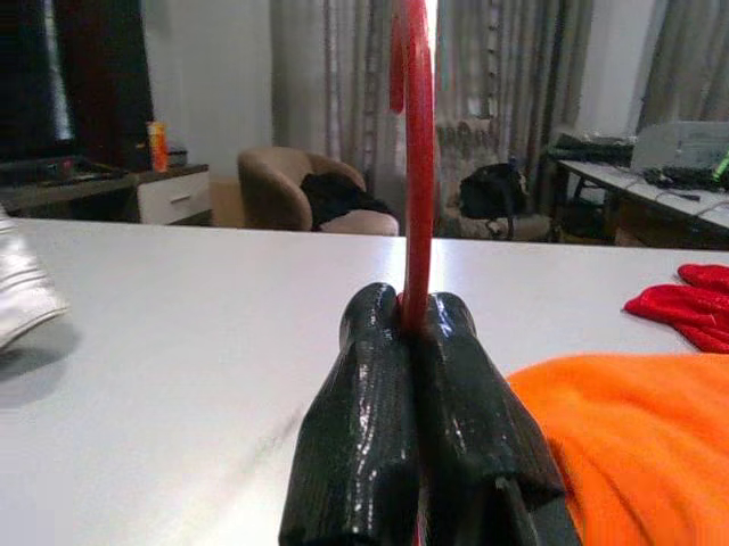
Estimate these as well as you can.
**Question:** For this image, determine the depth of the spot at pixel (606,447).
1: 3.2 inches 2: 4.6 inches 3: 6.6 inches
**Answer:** 3

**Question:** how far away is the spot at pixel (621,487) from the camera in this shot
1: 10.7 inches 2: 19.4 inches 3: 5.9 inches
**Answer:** 3

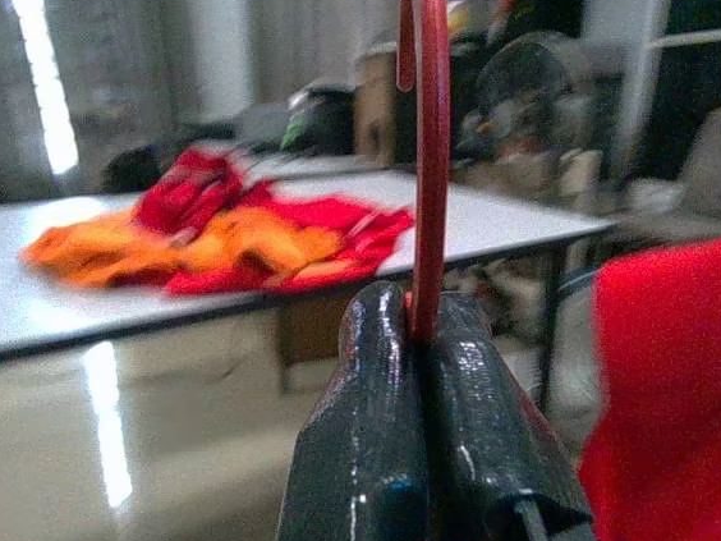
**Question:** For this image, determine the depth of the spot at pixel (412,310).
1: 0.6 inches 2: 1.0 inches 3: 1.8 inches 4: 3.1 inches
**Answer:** 4

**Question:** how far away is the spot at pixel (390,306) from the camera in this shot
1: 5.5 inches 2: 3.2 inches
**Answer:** 2

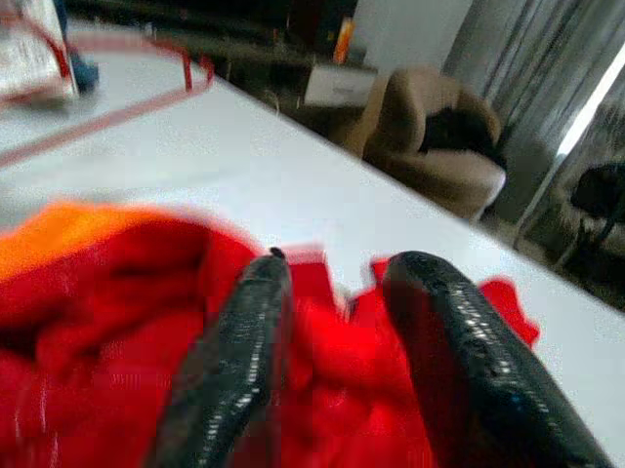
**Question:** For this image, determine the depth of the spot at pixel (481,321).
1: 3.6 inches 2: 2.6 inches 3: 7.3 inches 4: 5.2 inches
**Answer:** 2

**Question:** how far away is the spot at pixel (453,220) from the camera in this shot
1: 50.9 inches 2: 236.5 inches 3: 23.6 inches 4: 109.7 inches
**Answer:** 3

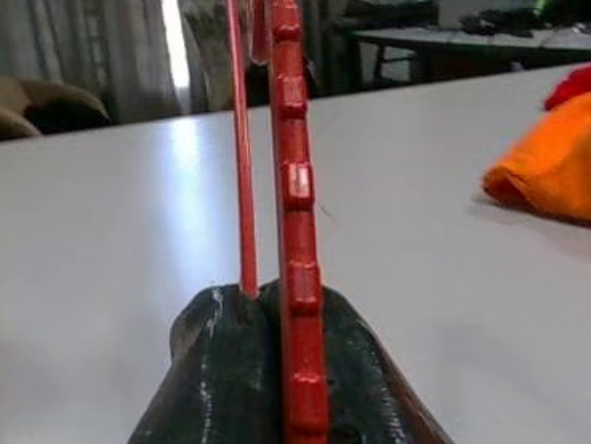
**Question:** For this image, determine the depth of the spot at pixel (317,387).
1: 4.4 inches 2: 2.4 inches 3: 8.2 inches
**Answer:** 2

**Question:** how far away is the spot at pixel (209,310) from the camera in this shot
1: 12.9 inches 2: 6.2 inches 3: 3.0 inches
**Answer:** 3

